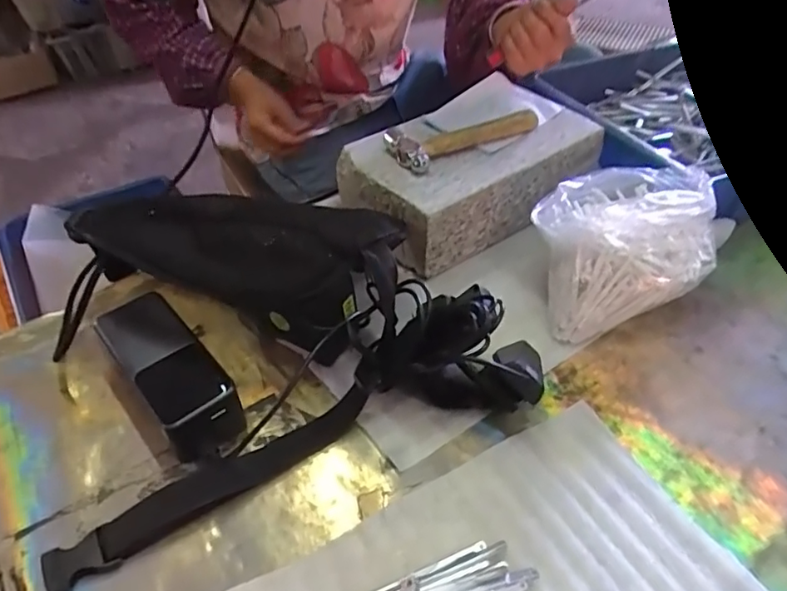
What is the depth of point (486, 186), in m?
0.53
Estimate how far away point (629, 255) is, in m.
0.43
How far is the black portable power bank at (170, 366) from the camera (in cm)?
41.0
